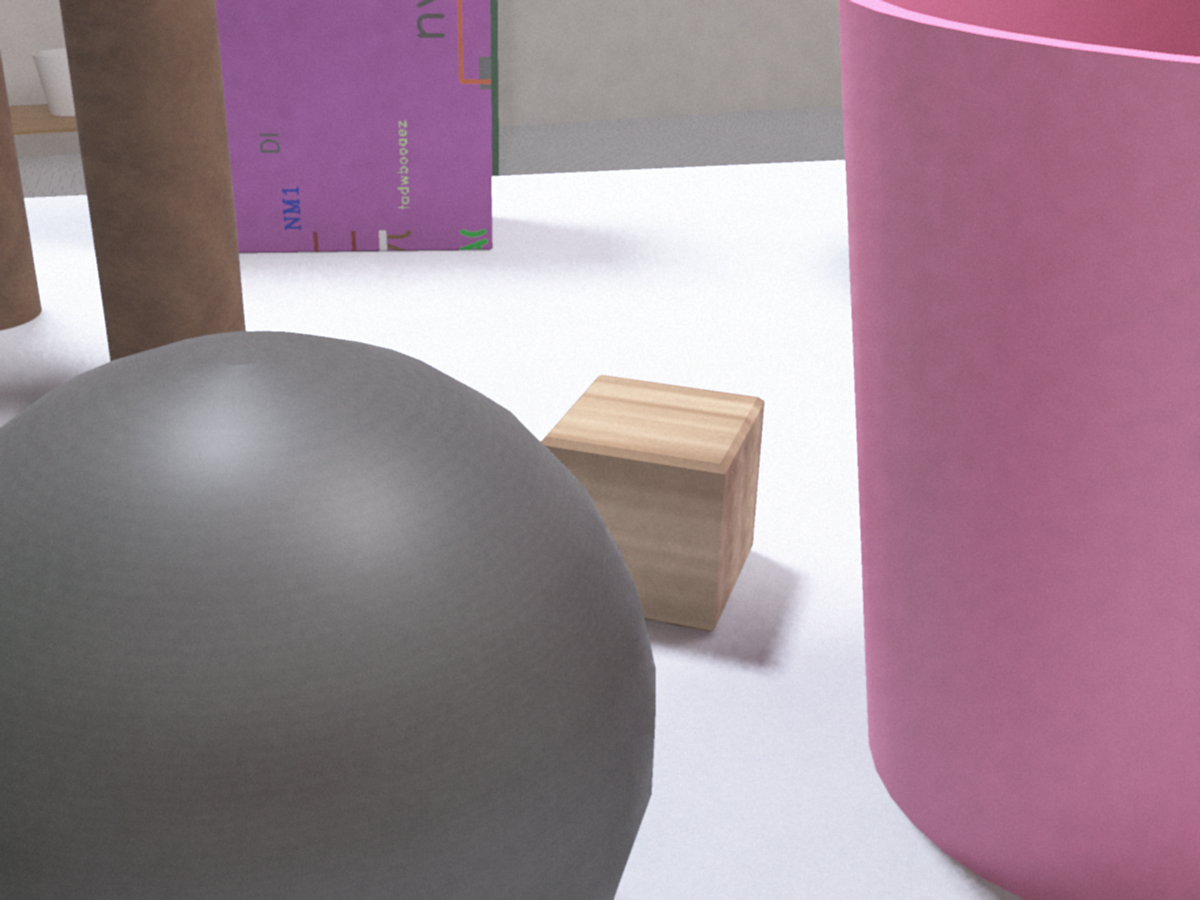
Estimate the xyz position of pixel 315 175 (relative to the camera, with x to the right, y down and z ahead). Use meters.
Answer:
(-0.072, -0.070, 0.343)

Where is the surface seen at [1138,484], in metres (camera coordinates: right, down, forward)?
(0.046, 0.003, 0.115)

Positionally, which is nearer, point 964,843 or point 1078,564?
point 1078,564

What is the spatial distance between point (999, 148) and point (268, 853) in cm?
7.8

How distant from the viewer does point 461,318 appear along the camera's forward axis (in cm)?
30.9

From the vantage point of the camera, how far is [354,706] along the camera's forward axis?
0.088 meters

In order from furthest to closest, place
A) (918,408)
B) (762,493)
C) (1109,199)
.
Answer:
(762,493) → (918,408) → (1109,199)

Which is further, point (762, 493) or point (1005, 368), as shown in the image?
point (762, 493)

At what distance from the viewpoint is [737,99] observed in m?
3.669

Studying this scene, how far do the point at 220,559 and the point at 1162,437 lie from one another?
0.250ft

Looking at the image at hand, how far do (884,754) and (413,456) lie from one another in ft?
0.282

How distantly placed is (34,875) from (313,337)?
4.6 cm

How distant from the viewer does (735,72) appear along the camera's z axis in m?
3.634

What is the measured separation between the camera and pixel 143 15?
0.222 m

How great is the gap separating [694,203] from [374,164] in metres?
0.106

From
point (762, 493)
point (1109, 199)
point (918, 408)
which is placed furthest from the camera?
point (762, 493)

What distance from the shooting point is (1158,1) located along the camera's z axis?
0.544 ft

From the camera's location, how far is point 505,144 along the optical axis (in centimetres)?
325.6

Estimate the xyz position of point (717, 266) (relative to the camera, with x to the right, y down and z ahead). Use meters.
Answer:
(0.031, -0.048, 0.350)

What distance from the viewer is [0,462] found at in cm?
9.9

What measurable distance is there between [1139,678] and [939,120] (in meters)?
0.055

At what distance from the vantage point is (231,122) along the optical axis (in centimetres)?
33.5
